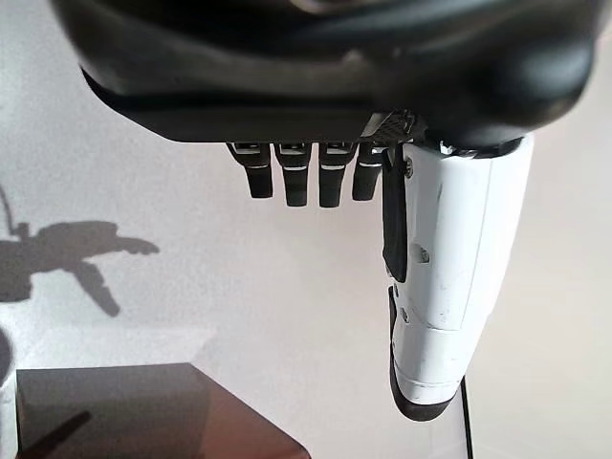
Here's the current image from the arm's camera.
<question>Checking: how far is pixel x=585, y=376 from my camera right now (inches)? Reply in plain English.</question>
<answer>The estimated depth of pixel x=585, y=376 from the camera is 45.8 inches.</answer>
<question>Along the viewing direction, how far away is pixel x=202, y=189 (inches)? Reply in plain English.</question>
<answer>Along the camera's viewing axis, pixel x=202, y=189 is 26.7 inches out.</answer>
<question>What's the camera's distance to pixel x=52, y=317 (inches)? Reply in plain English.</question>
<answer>Pixel x=52, y=317 is at a depth of 18.5 inches.</answer>
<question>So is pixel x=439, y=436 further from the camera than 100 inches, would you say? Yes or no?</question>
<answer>No.</answer>
